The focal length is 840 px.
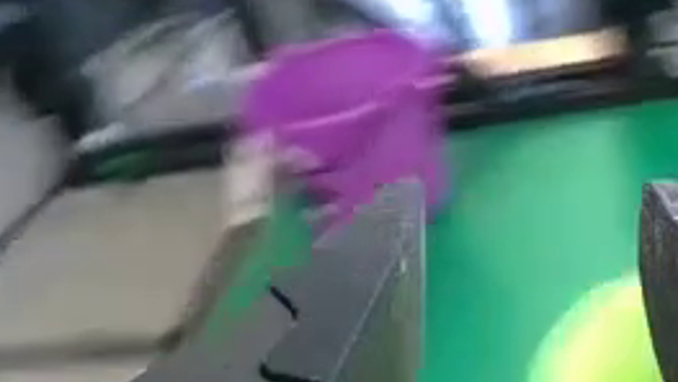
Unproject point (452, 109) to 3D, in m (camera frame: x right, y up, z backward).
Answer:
(0.107, 0.076, -0.773)

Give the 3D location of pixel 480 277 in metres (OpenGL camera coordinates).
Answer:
(0.100, -0.059, -0.587)

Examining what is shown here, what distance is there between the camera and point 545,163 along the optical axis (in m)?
0.691

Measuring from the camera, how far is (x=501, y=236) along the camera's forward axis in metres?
0.621

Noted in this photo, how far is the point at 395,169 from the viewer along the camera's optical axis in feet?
1.999

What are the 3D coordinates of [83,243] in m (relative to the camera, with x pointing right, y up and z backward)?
(-0.771, -0.152, -2.784)

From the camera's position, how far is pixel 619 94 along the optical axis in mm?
715

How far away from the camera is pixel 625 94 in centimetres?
71.5

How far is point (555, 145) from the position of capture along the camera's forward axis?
71.1 centimetres

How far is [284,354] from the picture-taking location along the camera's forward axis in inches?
2.63

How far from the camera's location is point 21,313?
2508mm

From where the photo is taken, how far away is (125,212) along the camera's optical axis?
288.3 centimetres
